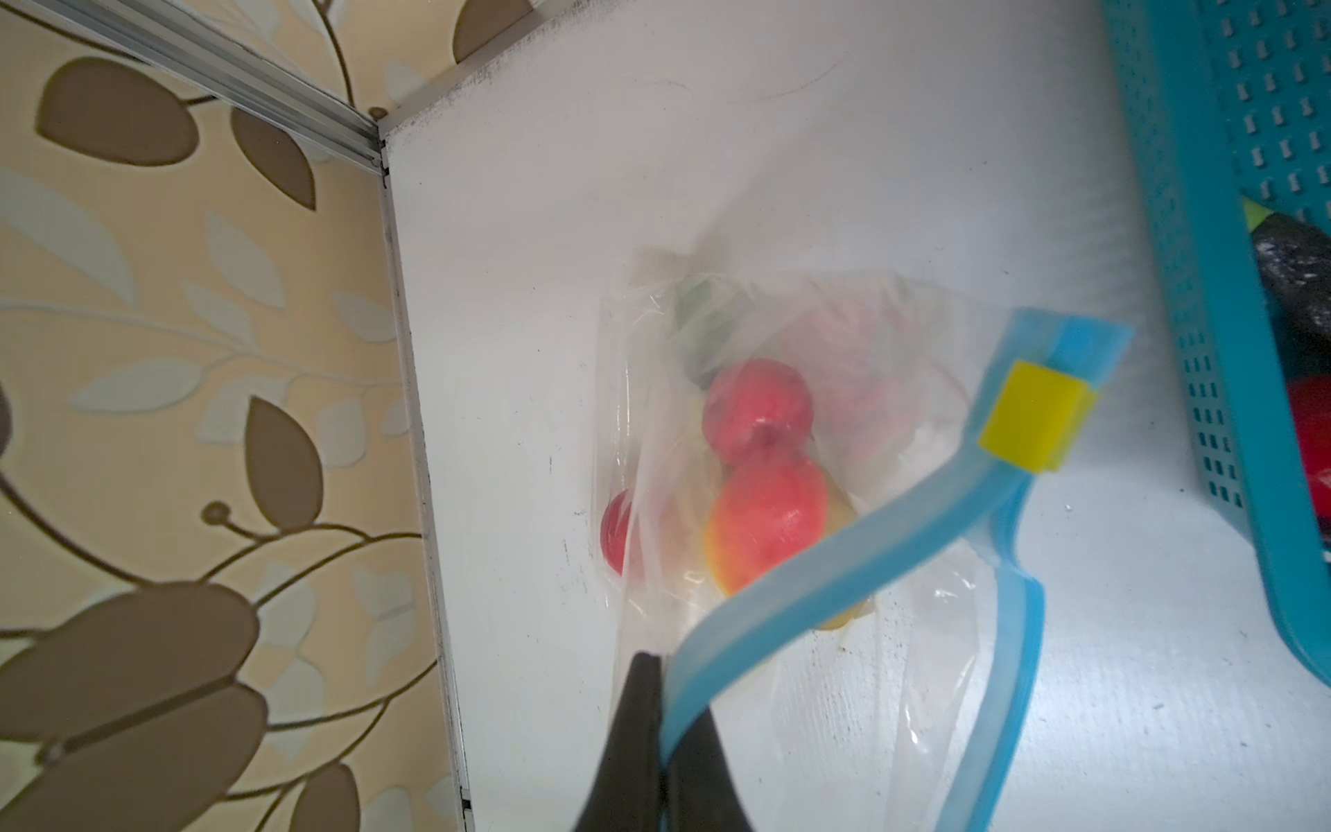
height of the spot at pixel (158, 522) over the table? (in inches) Its height is 6.4 inches.
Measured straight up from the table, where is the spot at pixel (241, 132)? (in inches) Its height is 3.5 inches.
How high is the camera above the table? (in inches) The camera is at 12.4 inches.
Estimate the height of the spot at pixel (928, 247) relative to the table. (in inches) It's 0.0 inches up.
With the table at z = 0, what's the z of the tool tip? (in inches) The drop is 9.0 inches.
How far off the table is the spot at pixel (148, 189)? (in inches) Its height is 6.0 inches.
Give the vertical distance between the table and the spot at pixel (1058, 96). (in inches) It's 0.0 inches up.
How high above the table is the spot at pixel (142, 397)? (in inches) It's 6.5 inches up.
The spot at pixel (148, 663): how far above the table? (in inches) It's 6.9 inches up.
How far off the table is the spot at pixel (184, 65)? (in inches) It's 5.1 inches up.
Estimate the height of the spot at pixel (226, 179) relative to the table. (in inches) Its height is 4.1 inches.
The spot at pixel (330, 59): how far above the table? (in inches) Its height is 1.9 inches.
